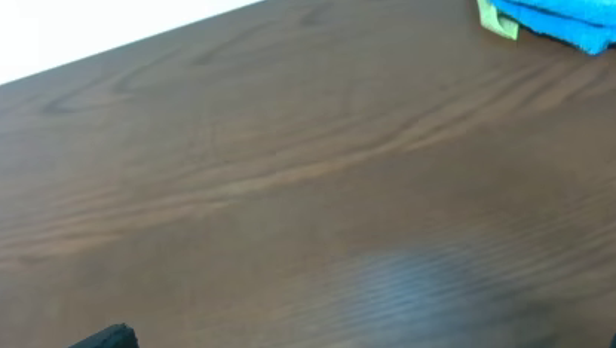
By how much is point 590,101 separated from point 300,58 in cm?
29.9

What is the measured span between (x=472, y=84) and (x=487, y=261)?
0.615 ft

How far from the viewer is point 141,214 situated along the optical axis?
1.458 feet

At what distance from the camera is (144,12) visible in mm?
672

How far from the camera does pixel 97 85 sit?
632 millimetres

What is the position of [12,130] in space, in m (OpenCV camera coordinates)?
(-0.347, -0.051, 0.616)

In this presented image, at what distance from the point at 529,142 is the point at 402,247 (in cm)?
13.4

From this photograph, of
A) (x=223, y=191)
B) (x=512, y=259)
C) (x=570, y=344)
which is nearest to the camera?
(x=570, y=344)

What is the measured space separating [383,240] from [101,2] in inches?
20.56

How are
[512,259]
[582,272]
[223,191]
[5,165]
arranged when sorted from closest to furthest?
[582,272] → [512,259] → [223,191] → [5,165]

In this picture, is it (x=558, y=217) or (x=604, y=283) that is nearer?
(x=604, y=283)

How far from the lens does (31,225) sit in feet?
1.582

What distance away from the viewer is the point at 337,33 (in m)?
0.553

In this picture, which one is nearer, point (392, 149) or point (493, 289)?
point (493, 289)

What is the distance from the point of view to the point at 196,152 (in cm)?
48.1

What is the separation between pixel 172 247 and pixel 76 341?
94mm

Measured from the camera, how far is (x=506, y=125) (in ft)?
1.249

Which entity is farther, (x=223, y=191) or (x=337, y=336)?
(x=223, y=191)

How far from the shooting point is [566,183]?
1.068ft

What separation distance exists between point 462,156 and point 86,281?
31.9cm

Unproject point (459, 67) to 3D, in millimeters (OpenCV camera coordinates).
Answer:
(145, -101, 448)

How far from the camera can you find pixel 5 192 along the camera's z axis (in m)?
0.532

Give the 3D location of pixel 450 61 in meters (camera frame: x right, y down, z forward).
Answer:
(0.139, -0.109, 0.459)
